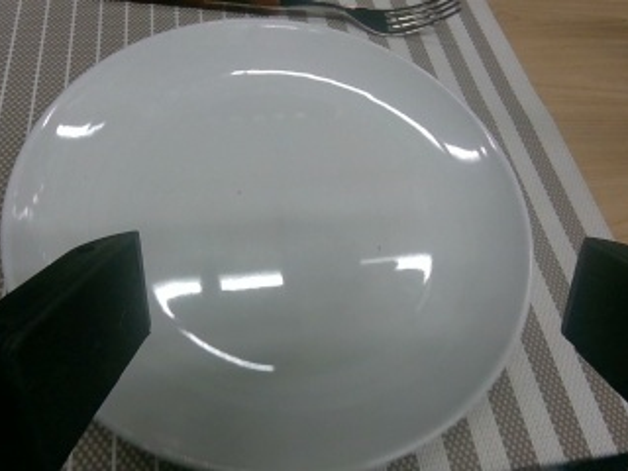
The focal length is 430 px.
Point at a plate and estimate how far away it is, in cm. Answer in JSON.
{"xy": [273, 224], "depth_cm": 17.5}
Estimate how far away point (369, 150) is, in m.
0.199
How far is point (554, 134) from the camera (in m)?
0.234
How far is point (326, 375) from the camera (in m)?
0.150
